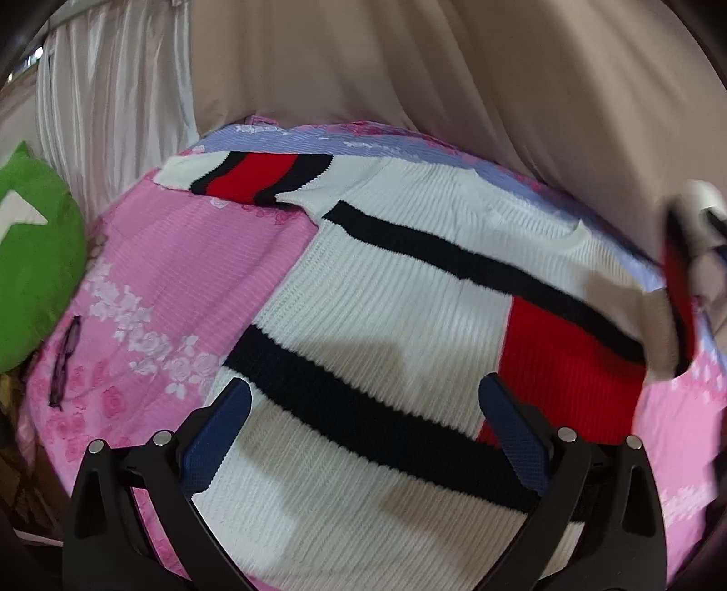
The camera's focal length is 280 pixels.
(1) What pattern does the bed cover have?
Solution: It has a floral pattern.
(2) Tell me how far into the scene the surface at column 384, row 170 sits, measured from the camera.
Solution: approximately 36.7 centimeters
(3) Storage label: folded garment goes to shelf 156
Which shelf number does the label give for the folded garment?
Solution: The label gives shelf 156.
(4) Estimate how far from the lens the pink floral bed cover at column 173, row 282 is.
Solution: approximately 26.2 centimeters
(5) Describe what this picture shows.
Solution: A white sweater with black stripes and red blocks is spread out on a pink bed, with a green cushion-like item at the left and dark gripper fingers with blue pads in the foreground.
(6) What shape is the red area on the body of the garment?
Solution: The red area is roughly a rectangle.
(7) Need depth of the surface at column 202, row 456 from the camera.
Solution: approximately 6.5 centimeters
